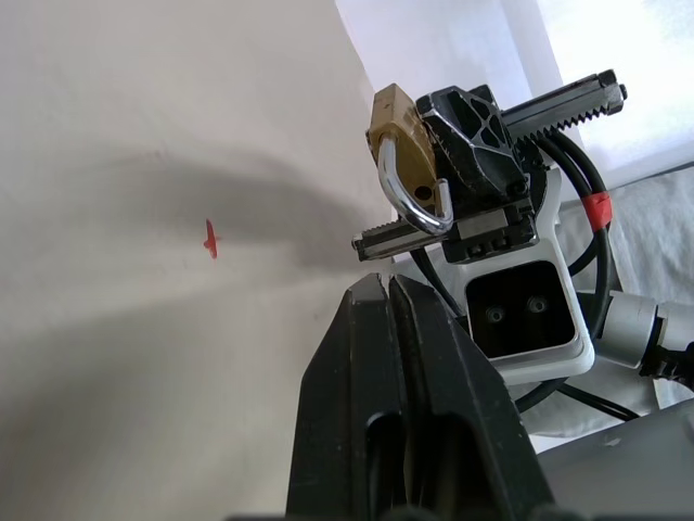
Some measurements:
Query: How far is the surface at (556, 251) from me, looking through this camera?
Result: 17.2 centimeters.
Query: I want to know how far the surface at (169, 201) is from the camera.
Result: 14.8 centimeters.
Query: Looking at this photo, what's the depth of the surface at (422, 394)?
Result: 6.2 centimeters.
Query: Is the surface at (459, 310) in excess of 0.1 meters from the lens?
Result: Yep.
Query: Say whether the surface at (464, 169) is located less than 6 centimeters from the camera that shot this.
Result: Nope.
